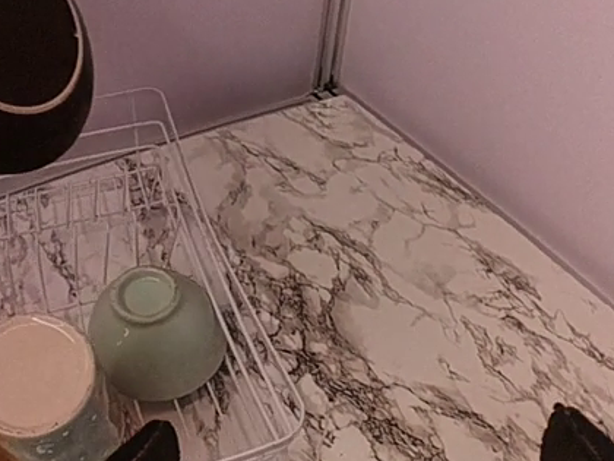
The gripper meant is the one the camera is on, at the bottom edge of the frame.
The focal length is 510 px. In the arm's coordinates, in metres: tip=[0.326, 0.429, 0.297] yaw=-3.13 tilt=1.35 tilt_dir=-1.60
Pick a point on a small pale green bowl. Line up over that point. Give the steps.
Small pale green bowl: at (154, 330)
Where the gripper would land: below the image
Error right in the image ≈ -0.112 m
Error up in the image ≈ 0.160 m
Image right, in the arm's axes = (cos(yaw), sin(yaw)) = (cos(-3.13), sin(-3.13)) = (-1.000, -0.012)
Image up, in the arm's axes = (-sin(yaw), cos(yaw)) = (0.012, -1.000)
Move = error right × image right + error up × image up = -0.112 × (-1.000, -0.012) + 0.160 × (0.012, -1.000) = (0.114, -0.159) m
Target = tip + move = (0.326, 0.429) + (0.114, -0.159) = (0.440, 0.270) m
Length of the move = √(0.114² + (-0.159)²) = 0.196 m
Already lined up (within 0.02 m)? 0.196 ≥ 0.02, so no
